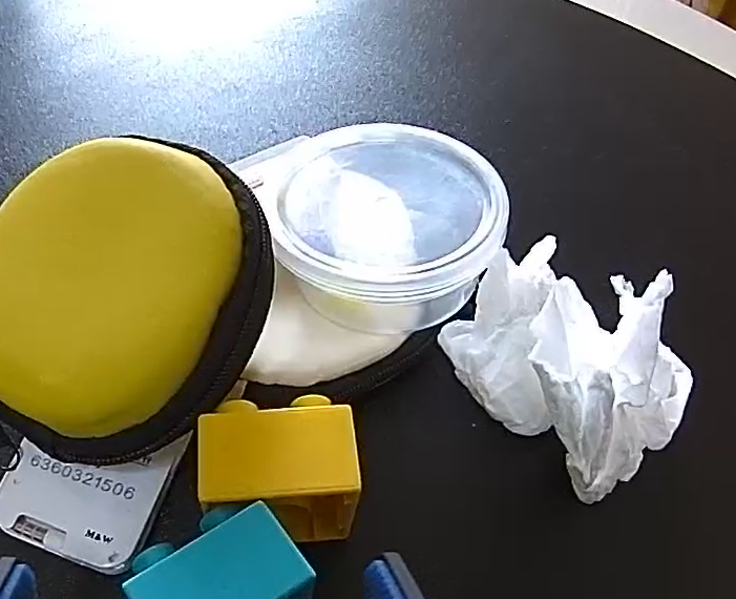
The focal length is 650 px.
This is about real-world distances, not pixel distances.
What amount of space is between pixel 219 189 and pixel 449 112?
142 mm

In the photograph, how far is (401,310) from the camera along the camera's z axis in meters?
0.156

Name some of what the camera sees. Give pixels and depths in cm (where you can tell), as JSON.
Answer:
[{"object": "crumpled white tissue", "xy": [574, 370], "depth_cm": 12.7}, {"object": "yellow brick", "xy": [280, 465], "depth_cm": 11.9}, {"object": "teal brick", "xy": [223, 591], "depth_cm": 10.3}, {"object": "clear plastic tub", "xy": [391, 223]}, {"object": "yellow zip pouch", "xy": [100, 296], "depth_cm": 12.3}, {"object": "white card", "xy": [79, 512], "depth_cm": 12.9}]

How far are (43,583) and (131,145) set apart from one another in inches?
4.16

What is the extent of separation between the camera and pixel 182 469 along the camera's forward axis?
14.7 cm

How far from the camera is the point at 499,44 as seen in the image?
292 millimetres

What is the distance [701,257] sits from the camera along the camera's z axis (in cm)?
21.8

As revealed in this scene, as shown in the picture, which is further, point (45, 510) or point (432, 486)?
point (432, 486)

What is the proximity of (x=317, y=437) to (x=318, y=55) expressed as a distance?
0.650 feet

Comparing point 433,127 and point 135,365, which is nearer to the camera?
point 135,365

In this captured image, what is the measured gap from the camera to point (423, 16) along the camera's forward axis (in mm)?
303

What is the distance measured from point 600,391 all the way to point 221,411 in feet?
0.255

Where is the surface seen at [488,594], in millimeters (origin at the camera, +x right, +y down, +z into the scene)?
(31, 66, 138)

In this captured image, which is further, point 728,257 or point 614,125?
point 614,125

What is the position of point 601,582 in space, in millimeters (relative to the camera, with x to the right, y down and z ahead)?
(61, 65, 142)

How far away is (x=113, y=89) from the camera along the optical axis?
24.6 centimetres

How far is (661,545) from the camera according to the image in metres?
0.149

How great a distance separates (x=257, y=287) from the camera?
0.132 m
